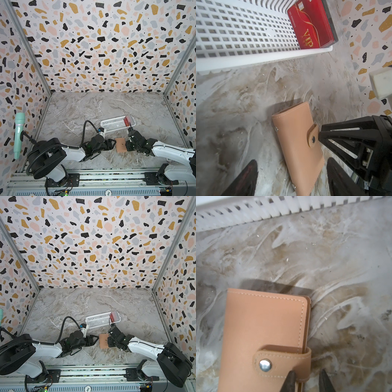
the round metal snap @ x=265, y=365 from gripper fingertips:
3.4 cm
